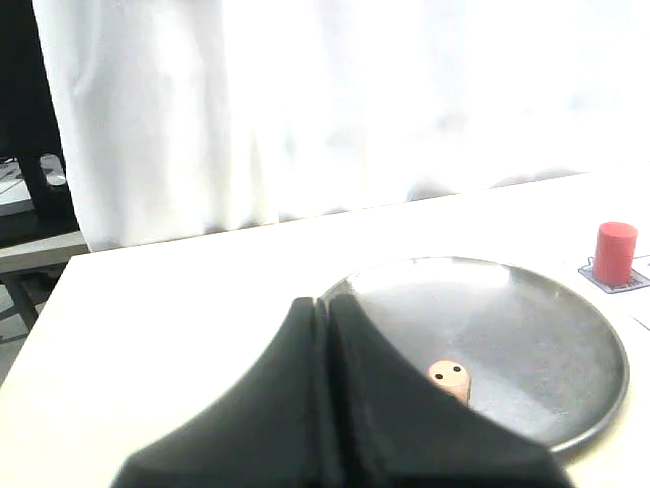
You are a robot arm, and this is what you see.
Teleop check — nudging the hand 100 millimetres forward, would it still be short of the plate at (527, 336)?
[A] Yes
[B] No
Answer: [A] Yes
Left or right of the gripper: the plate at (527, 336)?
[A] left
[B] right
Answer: [B] right
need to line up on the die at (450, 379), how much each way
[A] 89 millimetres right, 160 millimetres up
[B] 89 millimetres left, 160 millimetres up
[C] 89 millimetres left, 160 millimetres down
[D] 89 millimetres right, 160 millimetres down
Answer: [D] 89 millimetres right, 160 millimetres down
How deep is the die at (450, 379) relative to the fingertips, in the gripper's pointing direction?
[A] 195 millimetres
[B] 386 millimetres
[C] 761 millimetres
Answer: [A] 195 millimetres
